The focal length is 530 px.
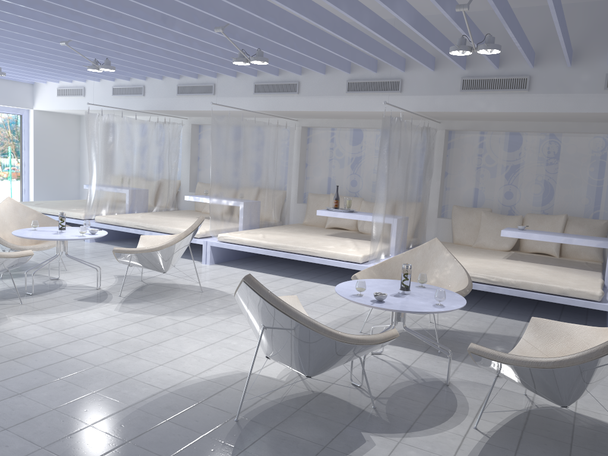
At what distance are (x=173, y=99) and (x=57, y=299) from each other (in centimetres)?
420

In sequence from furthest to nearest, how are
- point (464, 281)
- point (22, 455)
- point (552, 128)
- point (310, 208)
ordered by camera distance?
1. point (310, 208)
2. point (552, 128)
3. point (464, 281)
4. point (22, 455)

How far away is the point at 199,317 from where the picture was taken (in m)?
4.36

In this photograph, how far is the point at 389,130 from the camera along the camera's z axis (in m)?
5.36

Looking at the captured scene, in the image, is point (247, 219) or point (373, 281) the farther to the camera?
point (247, 219)

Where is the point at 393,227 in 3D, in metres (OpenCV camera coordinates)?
(1.02, 0.00, 5.95)

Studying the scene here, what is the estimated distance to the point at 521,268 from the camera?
5286 millimetres

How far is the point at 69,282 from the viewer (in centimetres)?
527

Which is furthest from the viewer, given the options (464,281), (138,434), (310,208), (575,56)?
(310,208)

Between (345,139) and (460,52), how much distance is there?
3898 millimetres

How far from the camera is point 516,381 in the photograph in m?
2.61

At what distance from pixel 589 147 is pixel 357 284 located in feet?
15.1

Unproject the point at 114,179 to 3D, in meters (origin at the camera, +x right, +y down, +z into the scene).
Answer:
(-2.84, -0.74, 7.90)

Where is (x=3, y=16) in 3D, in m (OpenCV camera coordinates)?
(-2.77, -1.95, 4.85)

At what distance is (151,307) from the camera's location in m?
4.58

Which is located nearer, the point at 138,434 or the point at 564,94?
the point at 138,434

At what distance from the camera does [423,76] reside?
19.9ft

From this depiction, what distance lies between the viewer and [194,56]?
609cm

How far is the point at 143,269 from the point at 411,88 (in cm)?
375

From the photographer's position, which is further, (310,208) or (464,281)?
(310,208)

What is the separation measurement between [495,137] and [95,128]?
5.51 m

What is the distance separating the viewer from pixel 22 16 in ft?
15.3

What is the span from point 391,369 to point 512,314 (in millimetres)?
2123
